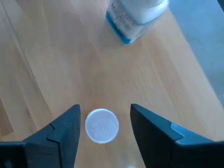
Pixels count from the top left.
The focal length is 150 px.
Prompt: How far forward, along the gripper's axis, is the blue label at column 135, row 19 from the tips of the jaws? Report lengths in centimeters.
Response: approximately 5.4 cm

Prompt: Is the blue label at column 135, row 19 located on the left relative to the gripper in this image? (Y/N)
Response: N

